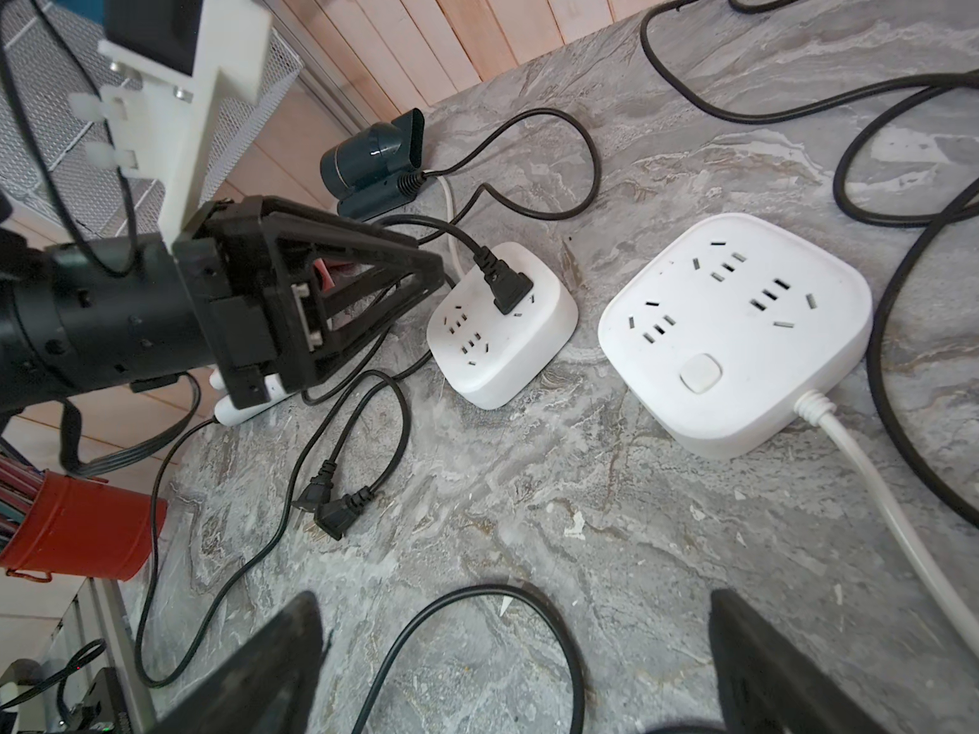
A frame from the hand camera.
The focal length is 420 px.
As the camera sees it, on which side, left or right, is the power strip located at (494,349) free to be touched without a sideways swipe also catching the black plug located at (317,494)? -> right
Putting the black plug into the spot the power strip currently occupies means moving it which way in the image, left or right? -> right
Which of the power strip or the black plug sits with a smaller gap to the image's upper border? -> the power strip
